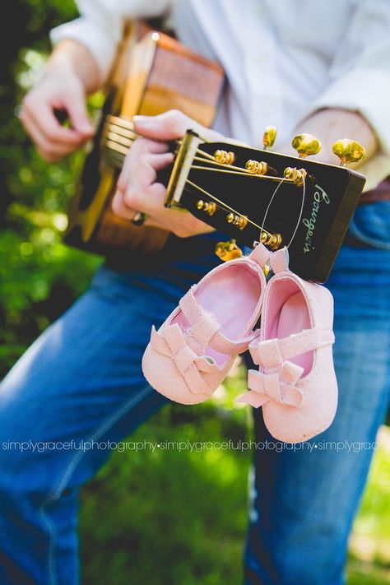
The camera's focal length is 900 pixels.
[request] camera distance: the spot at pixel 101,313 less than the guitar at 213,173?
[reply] no
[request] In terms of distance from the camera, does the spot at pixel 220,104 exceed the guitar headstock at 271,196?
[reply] yes
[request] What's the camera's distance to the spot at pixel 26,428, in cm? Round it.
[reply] 91 cm
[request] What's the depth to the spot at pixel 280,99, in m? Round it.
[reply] 0.94 m
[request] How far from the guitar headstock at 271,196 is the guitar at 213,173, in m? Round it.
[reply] 0.08 m
